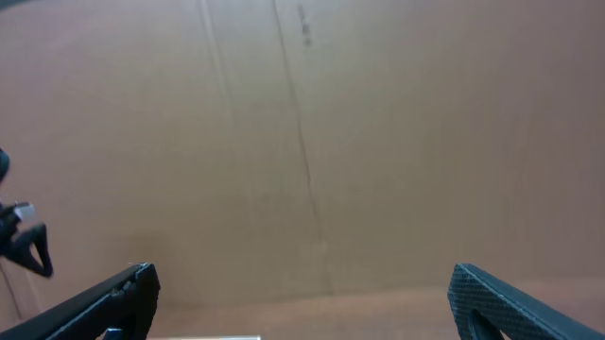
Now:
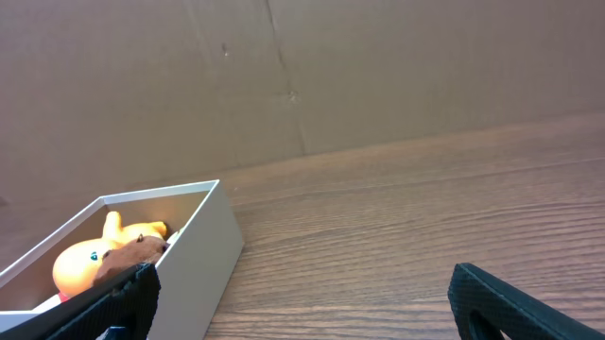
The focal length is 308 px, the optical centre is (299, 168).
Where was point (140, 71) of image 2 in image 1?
[193, 211]
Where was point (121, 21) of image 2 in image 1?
[186, 173]
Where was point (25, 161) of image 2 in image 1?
[72, 278]
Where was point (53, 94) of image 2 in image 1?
[115, 224]
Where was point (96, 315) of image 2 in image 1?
on the gripper
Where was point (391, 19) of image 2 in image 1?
[411, 187]
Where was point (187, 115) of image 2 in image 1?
[227, 251]
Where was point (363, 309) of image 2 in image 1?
out of view
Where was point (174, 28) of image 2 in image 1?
[228, 181]
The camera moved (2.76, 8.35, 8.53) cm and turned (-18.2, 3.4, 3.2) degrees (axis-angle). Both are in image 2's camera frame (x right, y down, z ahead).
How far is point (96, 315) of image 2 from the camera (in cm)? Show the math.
In image 1: it moves with the camera, so can't triangulate
Estimated depth ≈ 7.0 cm
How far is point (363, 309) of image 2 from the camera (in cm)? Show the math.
In image 1: out of view, so can't triangulate
Estimated depth ≈ 29.1 cm
